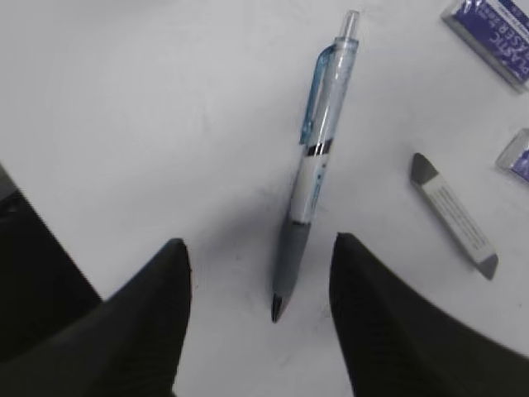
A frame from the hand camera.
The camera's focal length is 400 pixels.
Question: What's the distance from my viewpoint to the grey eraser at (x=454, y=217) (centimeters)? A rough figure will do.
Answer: 18

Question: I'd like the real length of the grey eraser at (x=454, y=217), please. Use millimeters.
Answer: 64

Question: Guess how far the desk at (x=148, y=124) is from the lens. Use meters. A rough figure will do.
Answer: 0.18

